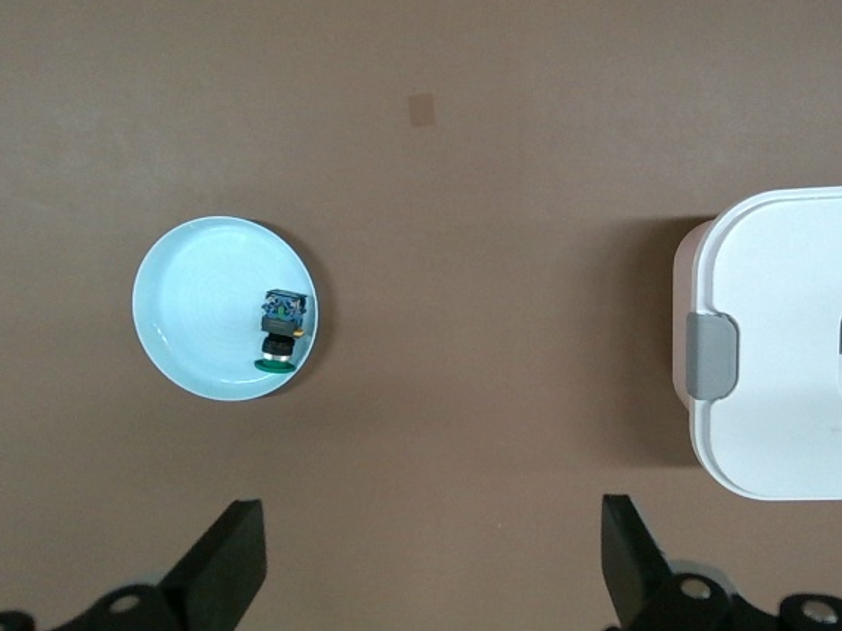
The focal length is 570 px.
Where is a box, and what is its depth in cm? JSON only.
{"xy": [822, 330], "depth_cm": 41.5}
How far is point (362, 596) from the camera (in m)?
0.615
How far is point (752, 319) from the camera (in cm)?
41.5
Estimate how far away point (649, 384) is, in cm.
57.8
